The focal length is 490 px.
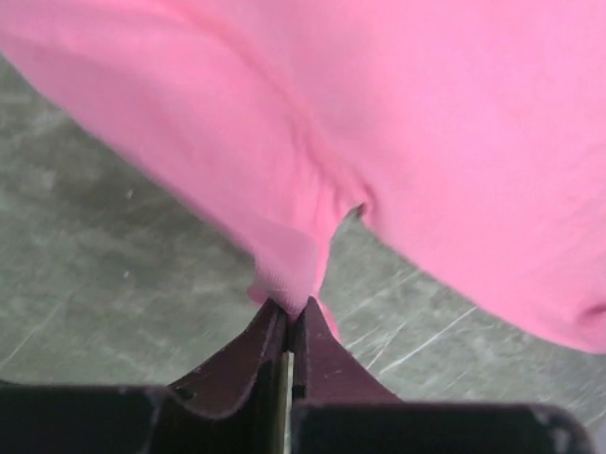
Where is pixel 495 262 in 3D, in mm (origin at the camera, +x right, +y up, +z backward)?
(152, -28, -381)

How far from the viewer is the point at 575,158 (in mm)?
366

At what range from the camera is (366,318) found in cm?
34.8

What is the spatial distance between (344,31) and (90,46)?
11.7cm

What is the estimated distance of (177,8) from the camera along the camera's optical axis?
0.207m

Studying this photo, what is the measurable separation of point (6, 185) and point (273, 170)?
0.395 ft

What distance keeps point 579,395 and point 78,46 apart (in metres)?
0.658

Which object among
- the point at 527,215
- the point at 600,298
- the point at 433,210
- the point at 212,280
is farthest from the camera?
the point at 600,298

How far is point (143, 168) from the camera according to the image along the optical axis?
0.230 metres

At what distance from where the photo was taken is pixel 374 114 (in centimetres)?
27.2

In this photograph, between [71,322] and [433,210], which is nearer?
[71,322]

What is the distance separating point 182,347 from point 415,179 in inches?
6.85

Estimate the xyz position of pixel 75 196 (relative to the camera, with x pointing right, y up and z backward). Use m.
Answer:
(-0.103, 0.013, -0.224)

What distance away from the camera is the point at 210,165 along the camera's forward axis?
9.47 inches

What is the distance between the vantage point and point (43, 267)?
231 mm

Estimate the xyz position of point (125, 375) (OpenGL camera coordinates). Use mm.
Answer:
(-102, -86, -279)

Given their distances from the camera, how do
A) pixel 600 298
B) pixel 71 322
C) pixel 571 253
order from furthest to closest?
pixel 600 298 → pixel 571 253 → pixel 71 322

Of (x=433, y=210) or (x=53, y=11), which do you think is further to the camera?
(x=433, y=210)

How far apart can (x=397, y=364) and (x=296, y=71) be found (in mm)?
251

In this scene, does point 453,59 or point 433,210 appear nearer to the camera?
point 453,59

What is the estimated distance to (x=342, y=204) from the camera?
0.285 m

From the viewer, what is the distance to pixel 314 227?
0.283 m

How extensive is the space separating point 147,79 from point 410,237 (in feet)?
0.637
